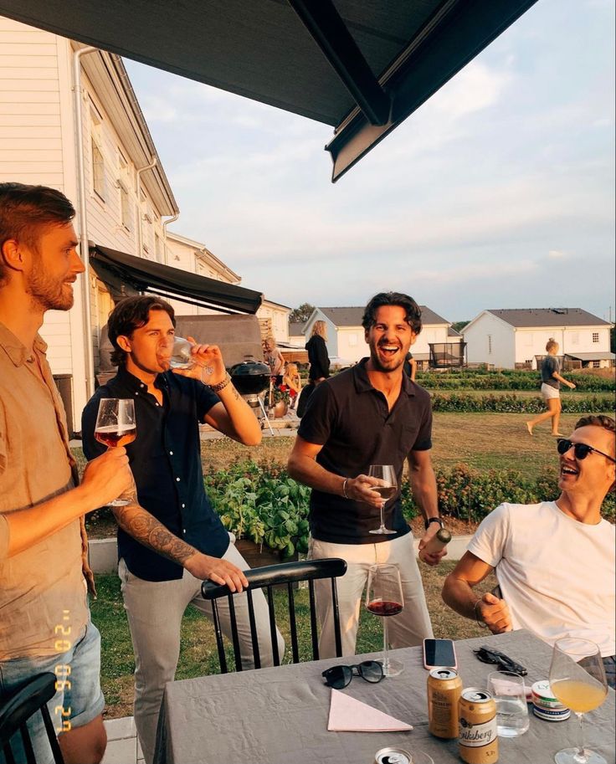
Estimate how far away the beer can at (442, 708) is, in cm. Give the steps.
Opposite edges: (444, 668), (444, 740)
Actual span ≈ 16.7 cm
Span in the image = 740 - 668 = 72 px
Focal length ≈ 590 px
Distance from the camera = focal length * actual span / span in the image = 590 * 16.7 / 72 = 136.8 cm
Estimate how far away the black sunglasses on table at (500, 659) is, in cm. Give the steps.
Opposite edges: (476, 648), (526, 675)
Actual span ≈ 16.8 cm
Span in the image = sqrt((526 - 476)^2 + (675 - 648)^2) = 57 px
Distance from the camera = focal length * actual span / span in the image = 590 * 16.8 / 57 = 173.9 cm
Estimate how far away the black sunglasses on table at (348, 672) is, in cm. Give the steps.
Opposite edges: (323, 679), (383, 669)
Actual span ≈ 17.5 cm
Span in the image = sqrt((383 - 323)^2 + (679 - 669)^2) = 61 px
Distance from the camera = focal length * actual span / span in the image = 590 * 17.5 / 61 = 169.3 cm
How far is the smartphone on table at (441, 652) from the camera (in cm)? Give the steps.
Opposite edges: (422, 654), (455, 654)
Actual span ≈ 9.5 cm
Span in the image = 455 - 422 = 33 px
Distance from the camera = focal length * actual span / span in the image = 590 * 9.5 / 33 = 169.8 cm
